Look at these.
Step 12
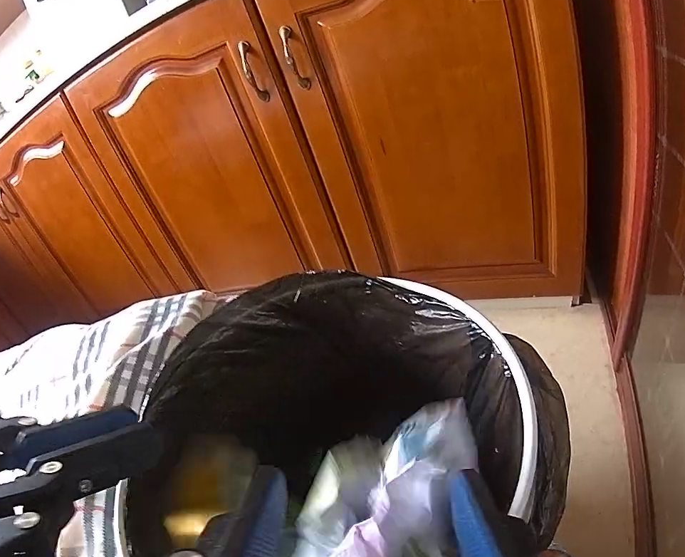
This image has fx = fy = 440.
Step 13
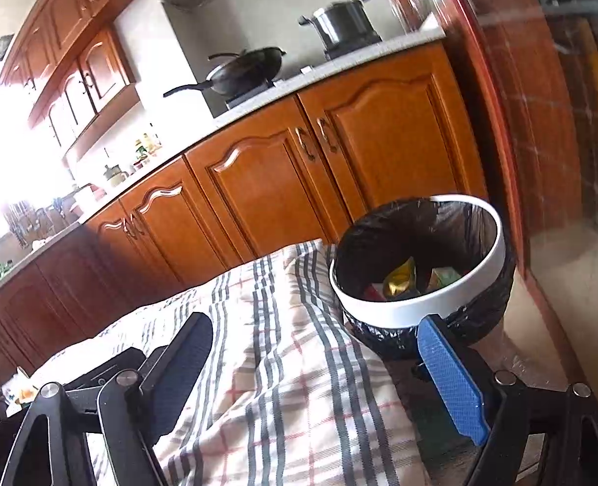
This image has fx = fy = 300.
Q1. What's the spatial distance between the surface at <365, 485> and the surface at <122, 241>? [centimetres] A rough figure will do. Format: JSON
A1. {"result_cm": 138}

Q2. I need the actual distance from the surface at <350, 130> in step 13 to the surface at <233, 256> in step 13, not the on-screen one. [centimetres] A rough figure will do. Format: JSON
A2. {"result_cm": 61}

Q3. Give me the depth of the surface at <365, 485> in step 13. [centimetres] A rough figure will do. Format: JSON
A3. {"result_cm": 14}

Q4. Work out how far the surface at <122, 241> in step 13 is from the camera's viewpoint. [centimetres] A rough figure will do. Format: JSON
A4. {"result_cm": 122}

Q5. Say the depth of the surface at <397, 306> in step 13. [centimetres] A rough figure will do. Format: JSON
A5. {"result_cm": 23}

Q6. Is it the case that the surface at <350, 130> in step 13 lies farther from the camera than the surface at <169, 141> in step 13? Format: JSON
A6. {"result": false}

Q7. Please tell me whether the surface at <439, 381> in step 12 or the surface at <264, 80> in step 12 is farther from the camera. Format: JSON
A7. {"result": "surface at <264, 80> in step 12"}

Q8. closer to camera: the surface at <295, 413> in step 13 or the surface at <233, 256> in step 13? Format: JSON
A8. {"result": "surface at <295, 413> in step 13"}

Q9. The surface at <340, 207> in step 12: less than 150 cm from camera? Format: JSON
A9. {"result": true}

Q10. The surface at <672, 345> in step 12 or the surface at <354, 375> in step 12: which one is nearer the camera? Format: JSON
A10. {"result": "surface at <354, 375> in step 12"}

